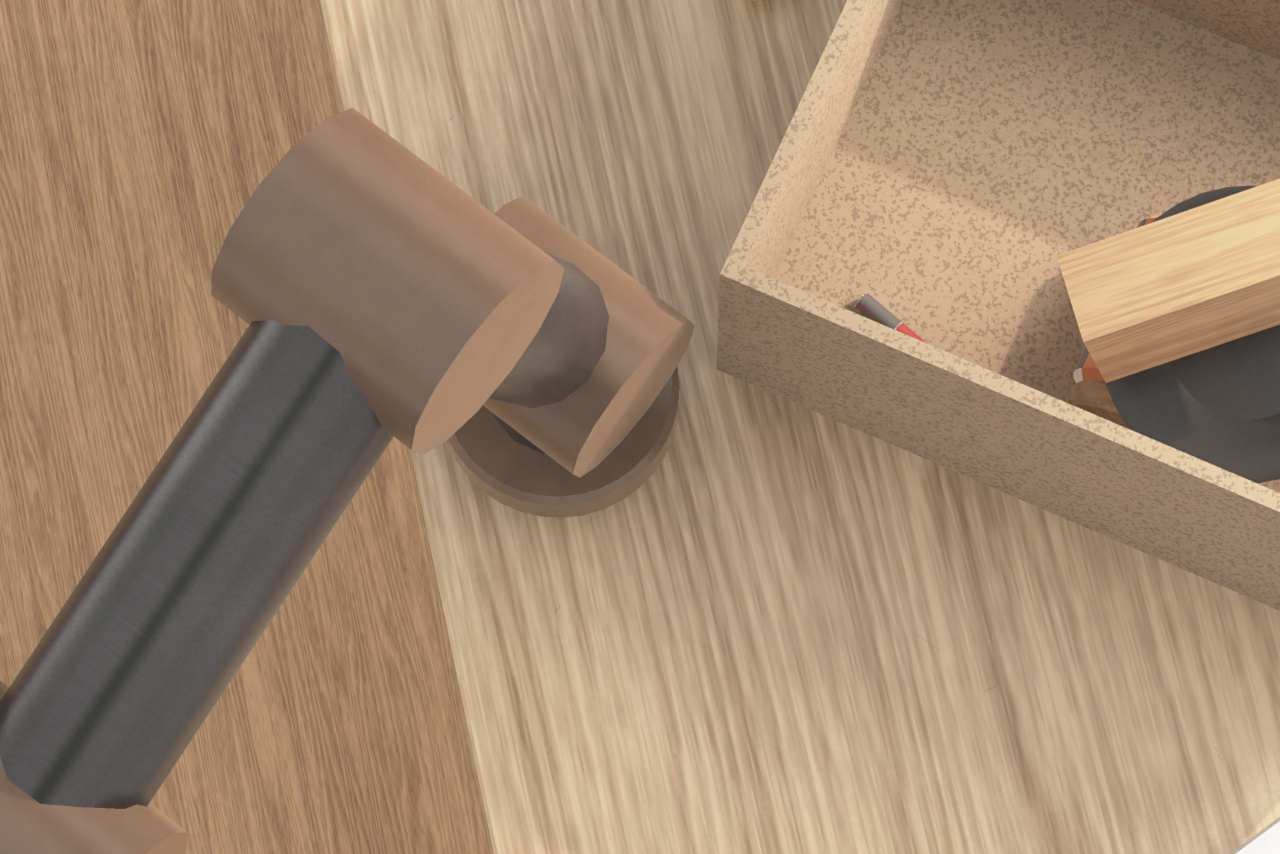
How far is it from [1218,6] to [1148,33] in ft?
0.16

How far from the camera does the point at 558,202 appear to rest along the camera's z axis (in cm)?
187.3

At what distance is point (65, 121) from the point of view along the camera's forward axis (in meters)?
2.62

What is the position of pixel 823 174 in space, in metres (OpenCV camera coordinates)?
(0.102, -0.140, 1.872)

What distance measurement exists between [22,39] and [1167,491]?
4.100 ft

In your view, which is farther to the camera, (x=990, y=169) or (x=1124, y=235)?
(x=990, y=169)

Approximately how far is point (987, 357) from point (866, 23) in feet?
0.66

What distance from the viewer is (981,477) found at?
1.82 meters

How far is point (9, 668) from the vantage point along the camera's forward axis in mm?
2510

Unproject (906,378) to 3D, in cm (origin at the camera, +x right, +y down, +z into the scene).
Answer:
(13.5, -2.5, 171.0)

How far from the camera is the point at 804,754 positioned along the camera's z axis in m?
1.79

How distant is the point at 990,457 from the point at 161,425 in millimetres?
953

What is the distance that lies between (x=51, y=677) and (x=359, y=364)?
0.18 m

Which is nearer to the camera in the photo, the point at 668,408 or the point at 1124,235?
the point at 1124,235

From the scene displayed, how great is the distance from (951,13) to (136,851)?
761 millimetres

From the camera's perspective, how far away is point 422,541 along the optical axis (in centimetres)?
253.2

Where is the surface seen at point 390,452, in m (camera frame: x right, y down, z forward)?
(-0.188, 0.019, 2.550)

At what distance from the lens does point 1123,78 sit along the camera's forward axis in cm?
188.5

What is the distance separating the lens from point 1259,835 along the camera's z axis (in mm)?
1765

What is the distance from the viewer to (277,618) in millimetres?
2517
